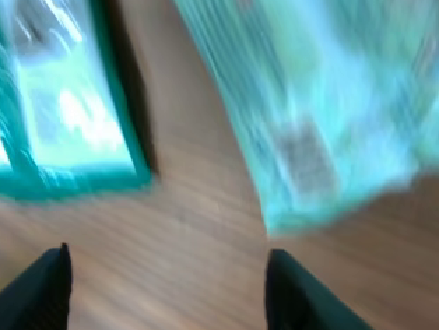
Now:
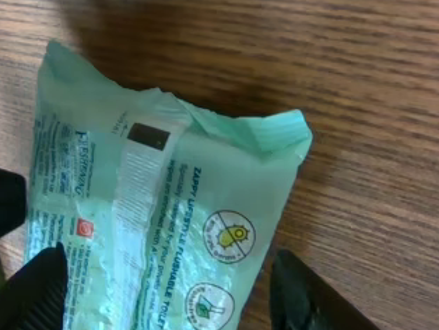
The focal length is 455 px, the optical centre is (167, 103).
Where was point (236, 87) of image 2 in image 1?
out of view
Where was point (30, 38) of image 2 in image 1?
out of view
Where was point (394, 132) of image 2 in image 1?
out of view
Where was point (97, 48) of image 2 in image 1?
out of view
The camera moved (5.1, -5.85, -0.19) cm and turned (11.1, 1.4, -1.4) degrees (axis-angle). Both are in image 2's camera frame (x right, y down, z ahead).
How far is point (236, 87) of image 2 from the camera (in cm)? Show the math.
Same point in image 1: out of view, so can't triangulate
Depth ≈ 13.0 cm
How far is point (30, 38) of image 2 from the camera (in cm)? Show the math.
Same point in image 1: out of view, so can't triangulate
Depth ≈ 17.1 cm
